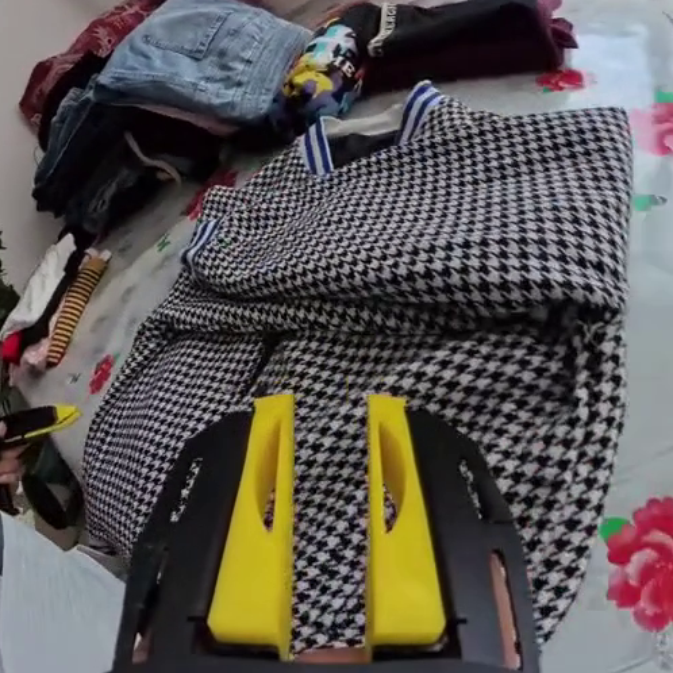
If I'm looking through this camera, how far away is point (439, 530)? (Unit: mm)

70mm

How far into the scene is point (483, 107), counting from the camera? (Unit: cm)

51.5cm

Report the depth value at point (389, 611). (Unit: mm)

55mm

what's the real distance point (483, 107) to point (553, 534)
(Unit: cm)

57.4cm

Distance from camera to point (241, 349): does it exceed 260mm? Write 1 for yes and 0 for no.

1

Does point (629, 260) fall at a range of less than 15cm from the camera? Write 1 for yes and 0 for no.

0

